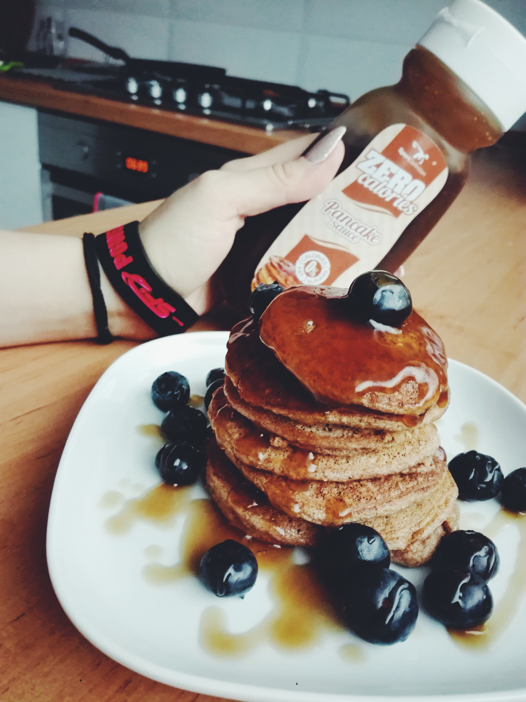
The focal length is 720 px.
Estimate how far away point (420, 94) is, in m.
0.281
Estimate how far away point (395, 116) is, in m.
0.283
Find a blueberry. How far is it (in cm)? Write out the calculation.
Position in the image: (381, 606)
Edge pixels: (368, 569), (395, 643)
Span in pixels = √((395 - 368)² + (643 - 569)²) = 79 px
Real span ≈ 2.0 cm
Depth = focal length × real span / span in pixels = 720 × 2.0 / 79 = 18.2 cm
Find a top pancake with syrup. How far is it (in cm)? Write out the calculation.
Position in the image: (355, 353)
Edge pixels: (262, 315), (445, 389)
Span in pixels = √((445 - 262)² + (389 - 315)²) = 197 px
Real span ≈ 5.5 cm
Depth = focal length × real span / span in pixels = 720 × 5.5 / 197 = 20.1 cm
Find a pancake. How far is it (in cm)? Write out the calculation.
Position in the image: (294, 531)
Edge pixels: (212, 497), (454, 528)
Span in pixels = √((454 - 212)² + (528 - 497)²) = 244 px
Real span ≈ 7.3 cm
Depth = focal length × real span / span in pixels = 720 × 7.3 / 244 = 21.5 cm
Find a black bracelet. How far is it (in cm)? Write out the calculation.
Position in the image: (142, 282)
Edge pixels: (105, 233), (179, 333)
Span in pixels = √((179 - 105)² + (333 - 233)²) = 124 px
Real span ≈ 5.2 cm
Depth = focal length × real span / span in pixels = 720 × 5.2 / 124 = 30.2 cm
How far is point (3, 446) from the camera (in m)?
0.236
